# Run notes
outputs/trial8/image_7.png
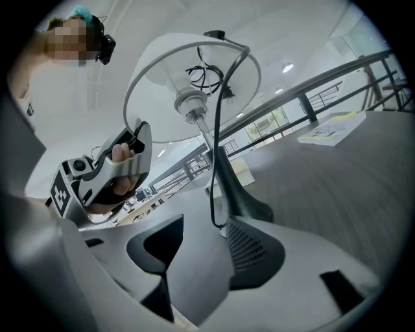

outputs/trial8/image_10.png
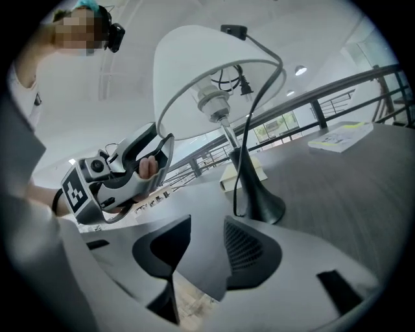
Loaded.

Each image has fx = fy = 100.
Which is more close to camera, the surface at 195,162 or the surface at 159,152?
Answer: the surface at 159,152
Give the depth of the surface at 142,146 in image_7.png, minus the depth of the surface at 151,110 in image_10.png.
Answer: -285.2 cm
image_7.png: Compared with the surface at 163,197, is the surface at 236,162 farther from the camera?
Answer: no
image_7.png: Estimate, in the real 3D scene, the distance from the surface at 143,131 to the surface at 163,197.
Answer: 166.7 cm
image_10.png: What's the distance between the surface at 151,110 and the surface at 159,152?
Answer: 396.0 cm
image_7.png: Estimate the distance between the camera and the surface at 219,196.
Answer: 31.6 cm
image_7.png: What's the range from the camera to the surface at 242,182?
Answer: 28.6 cm
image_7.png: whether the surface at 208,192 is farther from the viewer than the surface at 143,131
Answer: yes
